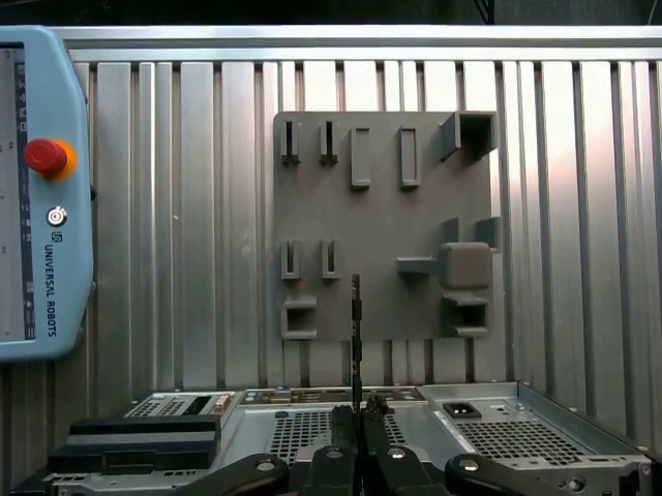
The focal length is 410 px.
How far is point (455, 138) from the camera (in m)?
0.356
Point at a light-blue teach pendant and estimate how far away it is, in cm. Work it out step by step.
Location: (42, 207)
Edge pixels: (46, 29), (46, 358)
Apparent span = 358 - 29 = 329 px
Actual span: about 28.7 cm
Distance = focal length * actual span / apparent span = 410 * 28.7 / 329 = 35.8 cm
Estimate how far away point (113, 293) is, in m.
0.382
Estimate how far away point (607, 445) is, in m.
0.260
